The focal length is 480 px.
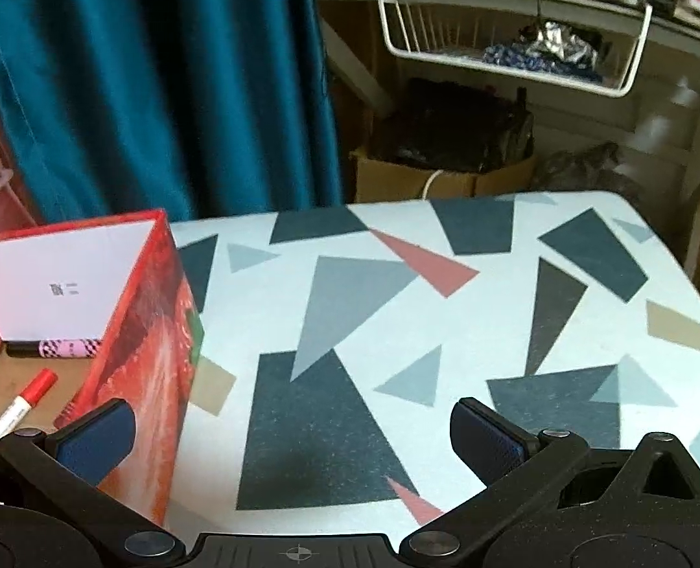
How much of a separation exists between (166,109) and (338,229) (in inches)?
9.84

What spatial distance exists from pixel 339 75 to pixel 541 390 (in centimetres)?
77.8

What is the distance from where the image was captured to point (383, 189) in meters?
0.949

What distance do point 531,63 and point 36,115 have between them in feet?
2.047

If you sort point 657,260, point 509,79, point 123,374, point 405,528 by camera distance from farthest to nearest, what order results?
point 509,79, point 657,260, point 405,528, point 123,374

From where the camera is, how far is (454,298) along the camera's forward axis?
0.449 meters

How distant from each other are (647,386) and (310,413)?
284mm

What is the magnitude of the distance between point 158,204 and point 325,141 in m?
0.290

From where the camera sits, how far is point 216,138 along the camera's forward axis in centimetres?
56.5

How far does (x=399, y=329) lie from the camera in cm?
42.4

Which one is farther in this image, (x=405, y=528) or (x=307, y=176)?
(x=307, y=176)

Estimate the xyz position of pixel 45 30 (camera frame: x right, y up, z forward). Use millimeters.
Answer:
(-326, 286, 405)

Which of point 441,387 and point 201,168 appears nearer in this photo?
point 441,387

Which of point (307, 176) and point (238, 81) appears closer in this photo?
point (238, 81)

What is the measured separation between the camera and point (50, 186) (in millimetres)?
545

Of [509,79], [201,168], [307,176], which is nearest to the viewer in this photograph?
[201,168]

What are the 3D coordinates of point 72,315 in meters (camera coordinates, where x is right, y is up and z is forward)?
(-0.248, -0.028, 0.388)

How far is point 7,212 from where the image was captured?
948 mm

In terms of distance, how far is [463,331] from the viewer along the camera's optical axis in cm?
41.6

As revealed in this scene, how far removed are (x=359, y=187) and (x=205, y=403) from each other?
0.686 metres

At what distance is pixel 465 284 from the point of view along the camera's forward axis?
0.463 m

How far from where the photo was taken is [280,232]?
1.813ft

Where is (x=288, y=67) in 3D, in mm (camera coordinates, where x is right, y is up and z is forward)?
(-79, 299, 622)
